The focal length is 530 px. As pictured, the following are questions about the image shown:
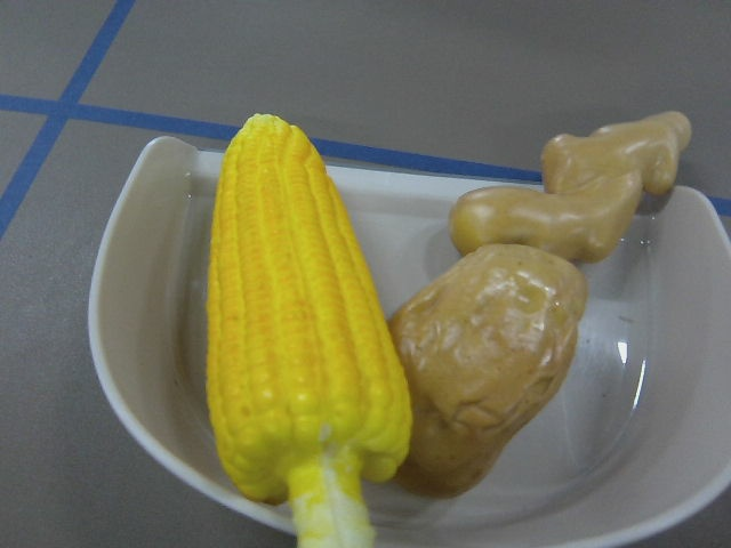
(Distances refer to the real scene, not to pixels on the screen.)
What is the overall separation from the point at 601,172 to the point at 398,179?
0.290 feet

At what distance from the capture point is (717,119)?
0.28 metres

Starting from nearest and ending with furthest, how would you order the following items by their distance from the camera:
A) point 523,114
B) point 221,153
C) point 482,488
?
point 482,488 < point 221,153 < point 523,114

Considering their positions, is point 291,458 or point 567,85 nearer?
point 291,458

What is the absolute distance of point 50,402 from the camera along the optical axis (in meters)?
0.20

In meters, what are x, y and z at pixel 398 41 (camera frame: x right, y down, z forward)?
(0.018, -0.134, 0.303)

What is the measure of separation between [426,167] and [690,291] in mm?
127

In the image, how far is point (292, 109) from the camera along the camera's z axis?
27.7cm

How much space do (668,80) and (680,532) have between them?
236 mm

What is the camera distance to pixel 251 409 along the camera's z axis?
0.408 ft

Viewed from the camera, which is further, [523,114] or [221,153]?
[523,114]

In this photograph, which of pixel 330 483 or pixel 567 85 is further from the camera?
pixel 567 85

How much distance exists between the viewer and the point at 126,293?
0.20 meters

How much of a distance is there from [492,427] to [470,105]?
0.19 m

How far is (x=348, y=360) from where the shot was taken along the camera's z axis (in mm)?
130

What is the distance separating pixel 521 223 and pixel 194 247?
0.455 ft

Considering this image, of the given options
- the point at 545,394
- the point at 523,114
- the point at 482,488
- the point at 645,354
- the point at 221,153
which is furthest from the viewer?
the point at 523,114

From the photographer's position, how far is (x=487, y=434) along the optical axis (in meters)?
0.15

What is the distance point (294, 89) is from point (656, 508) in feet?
0.81

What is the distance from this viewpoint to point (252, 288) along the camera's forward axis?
0.474ft

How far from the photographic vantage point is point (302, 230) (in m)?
0.16

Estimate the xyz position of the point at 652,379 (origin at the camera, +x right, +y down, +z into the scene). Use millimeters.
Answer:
(114, 41, 210)

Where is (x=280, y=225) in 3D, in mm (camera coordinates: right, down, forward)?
(-25, -15, 158)
